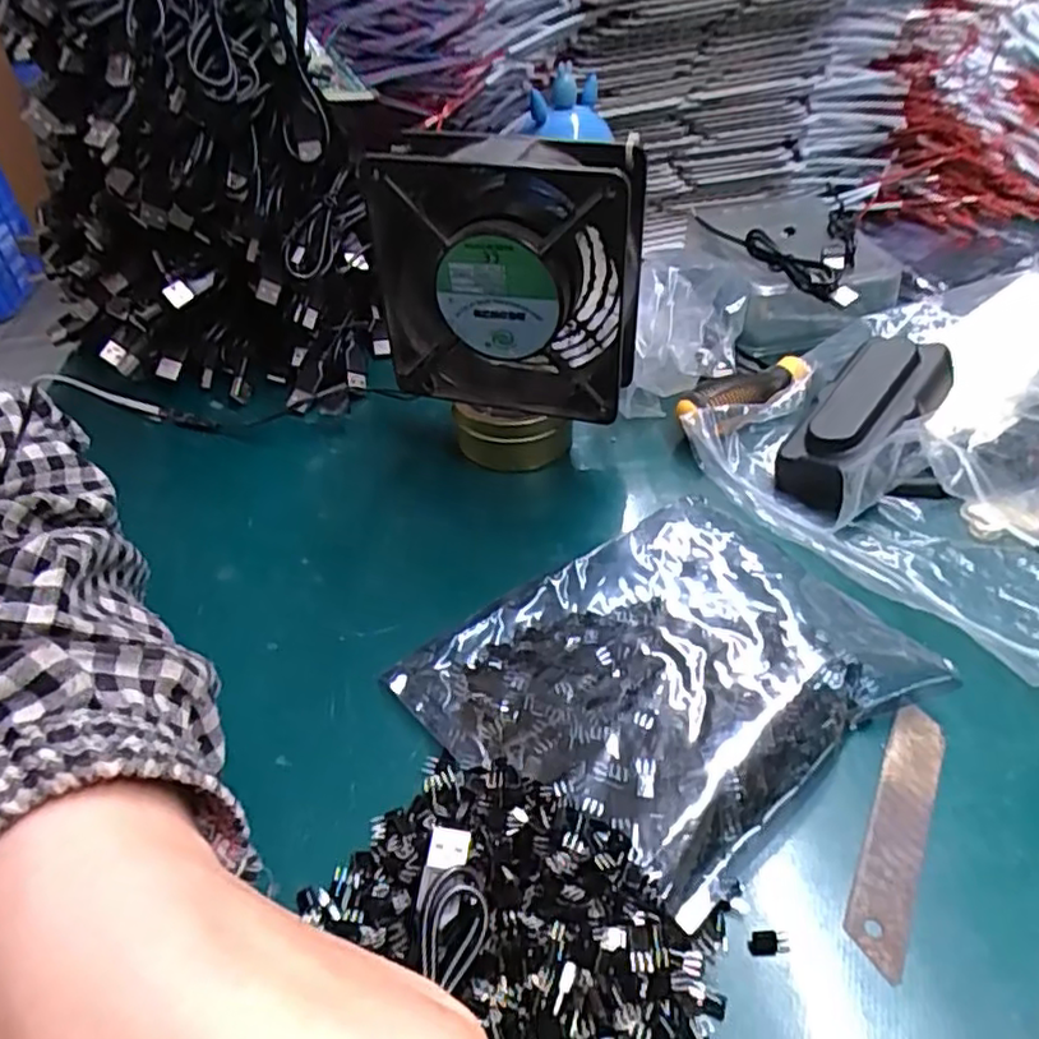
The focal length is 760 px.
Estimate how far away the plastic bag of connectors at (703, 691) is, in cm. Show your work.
Edge pixels: (459, 764), (719, 511)
True size ≈ 13.7 cm
Size in pixels = sqrt((719 - 459)^2 + (764 - 511)^2) = 363 px
Depth = focal length * true size / size in pixels = 760 * 13.7 / 363 = 28.7 cm
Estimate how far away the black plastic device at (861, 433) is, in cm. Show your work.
Edge pixels: (941, 343), (809, 509)
True size ≈ 10.3 cm
Size in pixels = sqrt((941 - 809)^2 + (509 - 343)^2) = 212 px
Depth = focal length * true size / size in pixels = 760 * 10.3 / 212 = 36.9 cm
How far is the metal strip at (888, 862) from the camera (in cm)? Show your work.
Edge pixels: (918, 707), (870, 962)
True size ≈ 8.6 cm
Size in pixels = sqrt((918 - 870)^2 + (962 - 707)^2) = 259 px
Depth = focal length * true size / size in pixels = 760 * 8.6 / 259 = 25.2 cm
